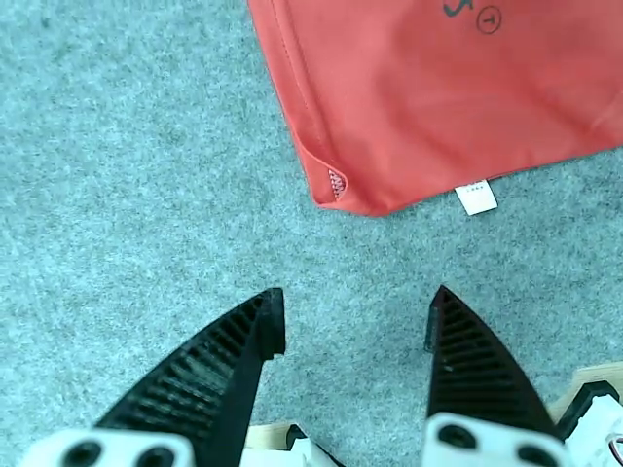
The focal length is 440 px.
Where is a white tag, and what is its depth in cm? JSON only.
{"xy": [477, 197], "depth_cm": 22.0}
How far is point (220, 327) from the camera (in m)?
0.110
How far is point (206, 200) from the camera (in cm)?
22.1
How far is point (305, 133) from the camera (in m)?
0.210
